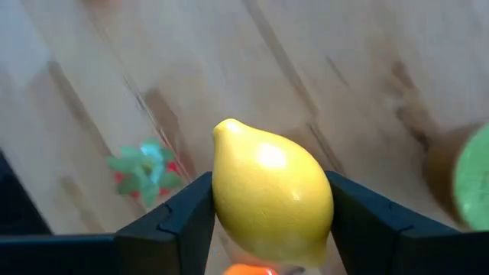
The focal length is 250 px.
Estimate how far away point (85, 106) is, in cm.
16.1
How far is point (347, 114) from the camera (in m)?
0.122
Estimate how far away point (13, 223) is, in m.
0.191
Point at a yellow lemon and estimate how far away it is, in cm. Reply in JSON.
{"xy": [273, 200], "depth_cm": 7.8}
